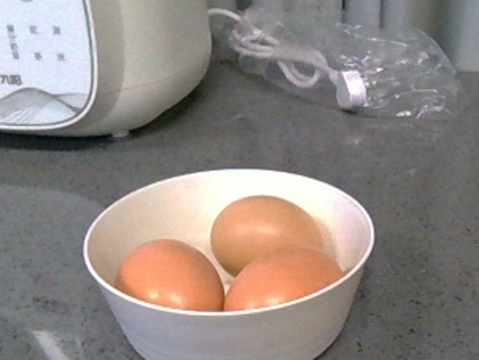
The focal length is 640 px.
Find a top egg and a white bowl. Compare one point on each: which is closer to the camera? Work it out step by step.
Top egg: pixel (253, 226), depth ≈ 28.2 cm
White bowl: pixel (242, 346), depth ≈ 22.9 cm
Compare the depths: 22.9 < 28.2
Closer: white bowl
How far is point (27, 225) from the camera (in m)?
0.363
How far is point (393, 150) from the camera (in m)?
0.471
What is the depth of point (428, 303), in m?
0.305
